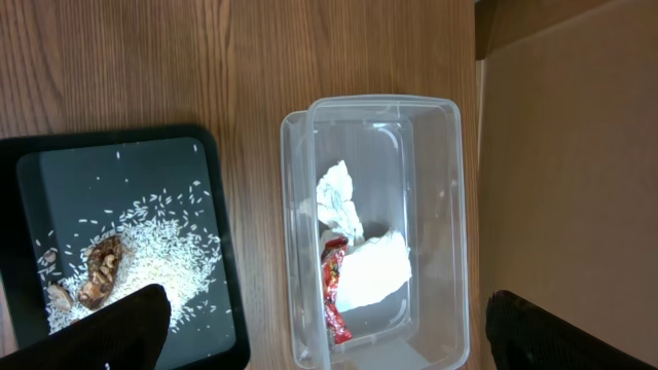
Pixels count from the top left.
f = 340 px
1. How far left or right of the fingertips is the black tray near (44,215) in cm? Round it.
left: 27 cm
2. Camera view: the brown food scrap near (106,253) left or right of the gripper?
left
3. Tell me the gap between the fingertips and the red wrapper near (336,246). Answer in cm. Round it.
29 cm
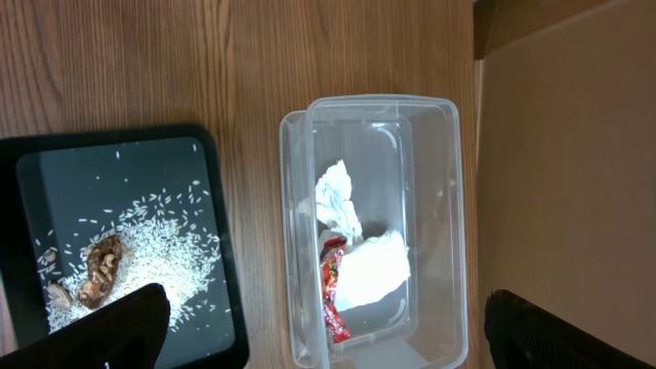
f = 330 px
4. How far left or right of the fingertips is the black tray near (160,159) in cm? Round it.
left: 18 cm
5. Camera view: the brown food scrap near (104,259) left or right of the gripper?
left
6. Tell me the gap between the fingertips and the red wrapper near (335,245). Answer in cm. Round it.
29 cm
